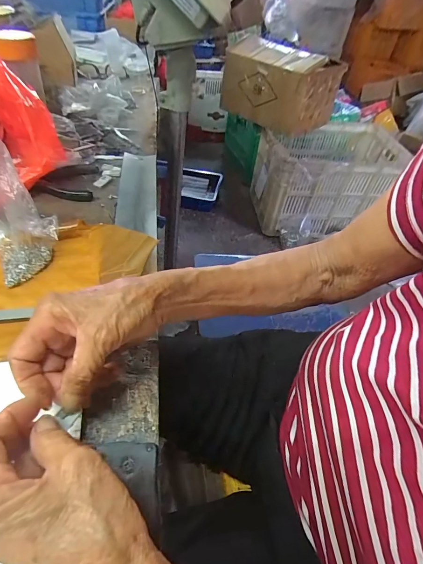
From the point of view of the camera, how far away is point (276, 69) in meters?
1.483

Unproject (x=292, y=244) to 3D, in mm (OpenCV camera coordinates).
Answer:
(377, -168, 1627)

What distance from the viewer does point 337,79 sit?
5.034 ft

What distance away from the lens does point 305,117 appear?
1.526 metres

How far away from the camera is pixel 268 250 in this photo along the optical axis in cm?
167.7

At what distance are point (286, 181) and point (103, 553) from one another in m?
1.487

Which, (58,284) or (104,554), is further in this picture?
(58,284)

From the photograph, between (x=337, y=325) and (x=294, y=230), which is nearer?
(x=337, y=325)

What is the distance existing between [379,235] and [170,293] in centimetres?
17.3

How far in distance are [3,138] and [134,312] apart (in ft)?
1.544

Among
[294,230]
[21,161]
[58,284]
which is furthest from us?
[294,230]

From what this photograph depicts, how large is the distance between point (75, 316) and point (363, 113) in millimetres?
2285

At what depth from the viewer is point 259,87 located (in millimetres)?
1533

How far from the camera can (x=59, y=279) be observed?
1.108 feet

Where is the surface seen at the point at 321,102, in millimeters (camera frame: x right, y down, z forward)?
(468, -769, 1547)

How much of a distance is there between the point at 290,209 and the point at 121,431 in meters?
1.492

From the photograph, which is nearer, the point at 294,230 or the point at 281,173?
the point at 281,173

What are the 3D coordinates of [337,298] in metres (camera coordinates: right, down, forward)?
(0.130, 0.019, 0.356)

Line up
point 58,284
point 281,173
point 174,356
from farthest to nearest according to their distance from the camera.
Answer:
point 281,173 > point 174,356 > point 58,284

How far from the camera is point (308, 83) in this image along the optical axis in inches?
57.19

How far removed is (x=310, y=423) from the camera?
0.890 ft

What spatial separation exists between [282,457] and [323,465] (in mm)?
49

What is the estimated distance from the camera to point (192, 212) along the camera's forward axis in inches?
69.33
